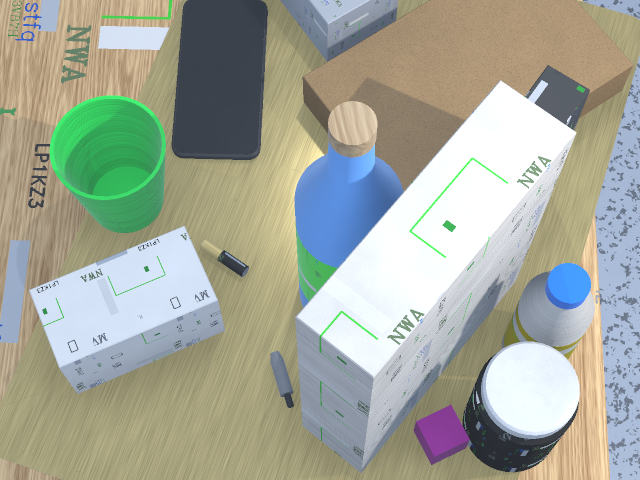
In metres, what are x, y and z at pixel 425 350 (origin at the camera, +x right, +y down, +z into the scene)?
(0.071, 0.074, 0.846)

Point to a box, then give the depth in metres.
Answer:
(128, 310), 0.958 metres

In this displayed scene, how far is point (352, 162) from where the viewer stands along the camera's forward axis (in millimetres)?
783

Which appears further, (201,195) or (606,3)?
(606,3)

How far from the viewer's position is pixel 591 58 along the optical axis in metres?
1.072

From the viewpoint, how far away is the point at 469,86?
1.062 m

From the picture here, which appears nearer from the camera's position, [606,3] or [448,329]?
[448,329]

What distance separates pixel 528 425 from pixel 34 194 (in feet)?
1.537

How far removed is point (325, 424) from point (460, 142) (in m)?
0.259

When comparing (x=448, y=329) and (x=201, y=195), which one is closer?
(x=448, y=329)

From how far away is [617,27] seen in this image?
1.137 metres

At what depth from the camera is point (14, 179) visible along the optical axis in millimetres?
1084

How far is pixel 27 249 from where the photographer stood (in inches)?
41.72

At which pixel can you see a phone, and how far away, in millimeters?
[220,80], 1109 millimeters

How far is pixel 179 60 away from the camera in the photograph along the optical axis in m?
1.117

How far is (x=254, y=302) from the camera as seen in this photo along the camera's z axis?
3.415ft

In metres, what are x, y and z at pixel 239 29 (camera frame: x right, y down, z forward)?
(-0.072, -0.188, 1.128)

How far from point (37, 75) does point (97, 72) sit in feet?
0.175

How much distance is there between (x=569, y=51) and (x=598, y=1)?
936 mm
